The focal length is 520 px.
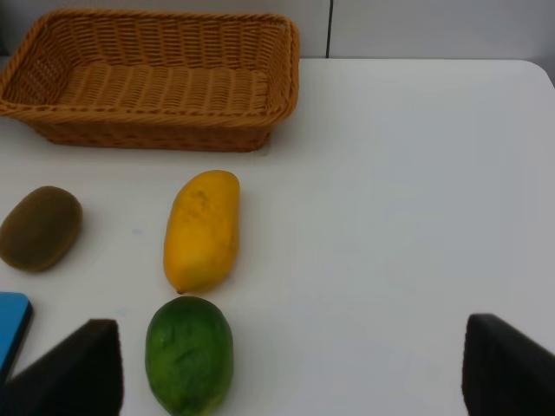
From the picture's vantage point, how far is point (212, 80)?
1.974ft

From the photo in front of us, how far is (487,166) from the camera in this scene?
517mm

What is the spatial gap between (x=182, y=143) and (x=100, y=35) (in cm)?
18.2

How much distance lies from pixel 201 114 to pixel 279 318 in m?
0.192

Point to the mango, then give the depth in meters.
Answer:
(202, 230), 0.405 meters

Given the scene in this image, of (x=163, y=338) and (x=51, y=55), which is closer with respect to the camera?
(x=163, y=338)

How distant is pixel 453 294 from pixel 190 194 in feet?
0.753

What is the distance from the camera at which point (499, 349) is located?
10.1 centimetres

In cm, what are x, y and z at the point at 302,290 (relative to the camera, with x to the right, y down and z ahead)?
(2.2, 6.5, 42.7)

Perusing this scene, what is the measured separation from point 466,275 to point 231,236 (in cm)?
19.7

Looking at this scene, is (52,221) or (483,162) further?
(483,162)

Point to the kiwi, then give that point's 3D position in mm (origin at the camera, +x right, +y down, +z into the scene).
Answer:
[41, 228], at (-190, 14, 428)

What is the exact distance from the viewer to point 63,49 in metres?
0.582

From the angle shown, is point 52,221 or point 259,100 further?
point 259,100

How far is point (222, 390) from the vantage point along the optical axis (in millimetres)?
333

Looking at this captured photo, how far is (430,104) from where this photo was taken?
57.9 centimetres

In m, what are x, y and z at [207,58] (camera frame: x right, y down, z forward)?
(-0.078, -0.176, 0.605)

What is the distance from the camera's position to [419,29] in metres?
0.594

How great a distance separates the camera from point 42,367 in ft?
0.308
